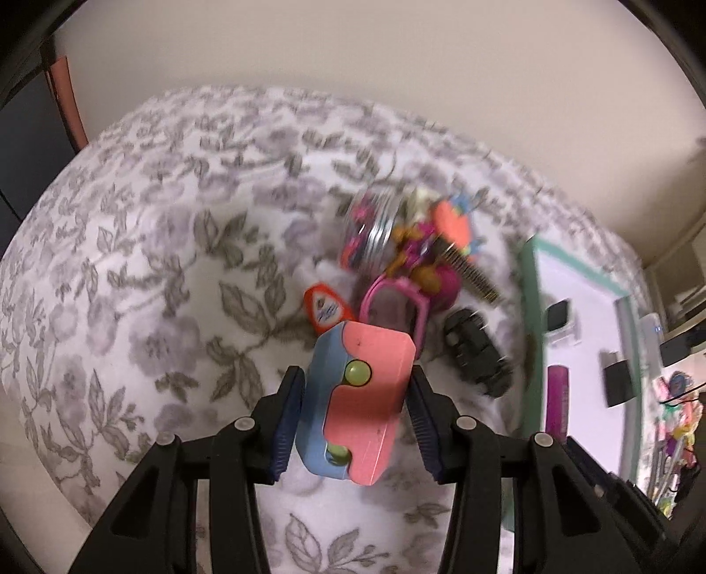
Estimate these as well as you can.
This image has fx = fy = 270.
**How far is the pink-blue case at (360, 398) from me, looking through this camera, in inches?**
4.0 in.

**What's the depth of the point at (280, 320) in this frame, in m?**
0.204 m.

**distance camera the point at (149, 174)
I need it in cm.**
26.2 cm.

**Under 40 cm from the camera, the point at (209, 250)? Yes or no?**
Yes.

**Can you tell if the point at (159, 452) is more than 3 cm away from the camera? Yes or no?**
Yes.

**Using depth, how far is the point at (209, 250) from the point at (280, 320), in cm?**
10.0 cm.

